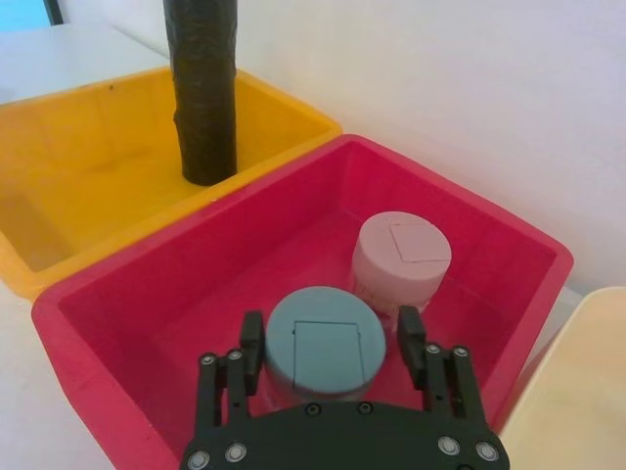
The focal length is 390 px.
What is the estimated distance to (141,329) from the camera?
0.218 metres

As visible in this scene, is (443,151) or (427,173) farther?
(443,151)

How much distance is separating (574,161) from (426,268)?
0.155 m

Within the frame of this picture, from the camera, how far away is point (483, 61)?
0.880 ft

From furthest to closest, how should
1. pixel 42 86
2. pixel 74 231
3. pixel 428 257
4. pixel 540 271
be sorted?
pixel 42 86
pixel 74 231
pixel 540 271
pixel 428 257

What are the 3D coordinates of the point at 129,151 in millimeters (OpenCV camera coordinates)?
(-162, -73, 334)

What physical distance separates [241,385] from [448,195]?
18.7 centimetres

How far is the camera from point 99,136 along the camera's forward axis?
1.031ft

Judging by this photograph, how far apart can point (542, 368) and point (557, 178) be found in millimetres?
165

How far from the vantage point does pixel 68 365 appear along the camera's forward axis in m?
0.147

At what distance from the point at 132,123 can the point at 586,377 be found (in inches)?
15.07

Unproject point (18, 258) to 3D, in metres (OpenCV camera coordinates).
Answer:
(-0.140, 0.011, 0.180)

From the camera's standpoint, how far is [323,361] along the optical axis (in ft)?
0.502

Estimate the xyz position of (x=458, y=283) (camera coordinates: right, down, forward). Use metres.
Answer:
(0.105, 0.035, 0.280)

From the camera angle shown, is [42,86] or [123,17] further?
[123,17]

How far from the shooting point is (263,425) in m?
0.105

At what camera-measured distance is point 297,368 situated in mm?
151

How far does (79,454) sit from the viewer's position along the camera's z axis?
0.610ft

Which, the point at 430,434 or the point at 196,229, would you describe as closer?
the point at 430,434

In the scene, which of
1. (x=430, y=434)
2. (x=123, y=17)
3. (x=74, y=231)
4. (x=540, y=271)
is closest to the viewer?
(x=430, y=434)

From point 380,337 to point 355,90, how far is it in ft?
0.831

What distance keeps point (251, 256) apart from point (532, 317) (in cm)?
17.1

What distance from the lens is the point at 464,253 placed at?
0.267 meters
